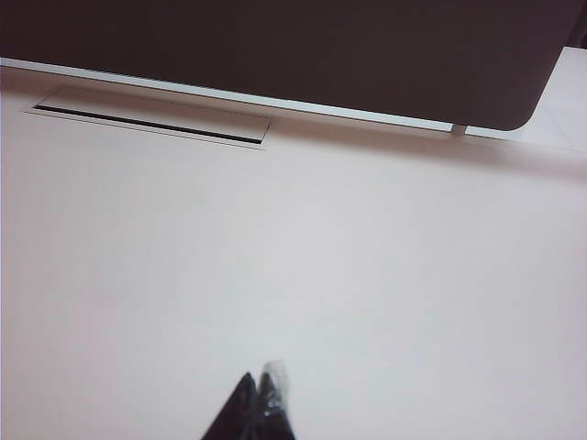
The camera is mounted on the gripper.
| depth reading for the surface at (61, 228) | 18.2 inches |
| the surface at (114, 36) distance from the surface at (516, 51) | 24.9 inches |
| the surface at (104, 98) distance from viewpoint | 28.4 inches |
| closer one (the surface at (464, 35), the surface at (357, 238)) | The surface at (357, 238) |
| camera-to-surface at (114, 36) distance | 27.5 inches |
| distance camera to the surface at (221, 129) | 26.4 inches |
